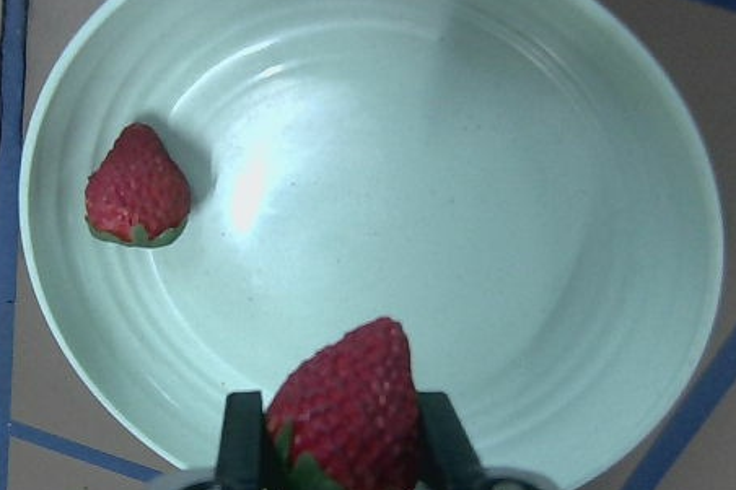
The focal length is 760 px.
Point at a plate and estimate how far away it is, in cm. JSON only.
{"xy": [419, 134], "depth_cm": 20.8}
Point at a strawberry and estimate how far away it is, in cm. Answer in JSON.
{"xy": [342, 419], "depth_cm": 13.0}
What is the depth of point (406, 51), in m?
0.196
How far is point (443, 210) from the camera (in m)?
0.218
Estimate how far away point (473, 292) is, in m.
0.229
